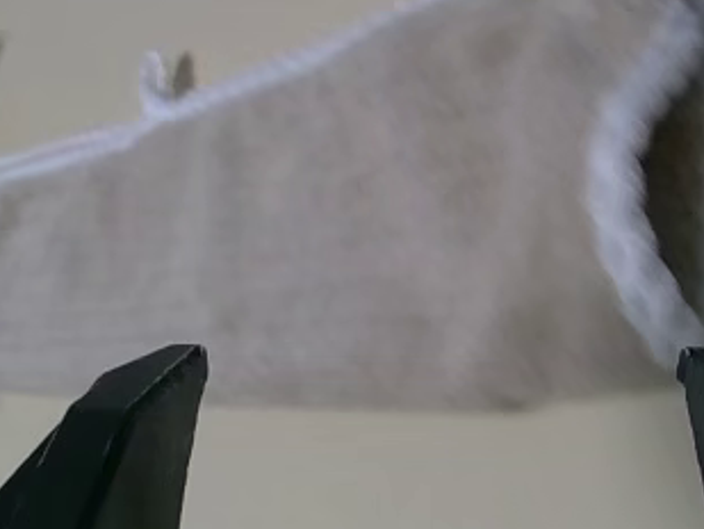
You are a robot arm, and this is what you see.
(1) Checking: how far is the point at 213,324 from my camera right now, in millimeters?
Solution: 294 millimeters
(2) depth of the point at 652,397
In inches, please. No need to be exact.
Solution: 7 inches
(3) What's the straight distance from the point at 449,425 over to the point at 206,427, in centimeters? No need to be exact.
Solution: 10 centimeters
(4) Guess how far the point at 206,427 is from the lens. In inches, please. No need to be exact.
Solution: 11 inches
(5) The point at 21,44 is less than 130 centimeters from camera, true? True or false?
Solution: True
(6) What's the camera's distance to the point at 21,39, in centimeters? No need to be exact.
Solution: 58 centimeters
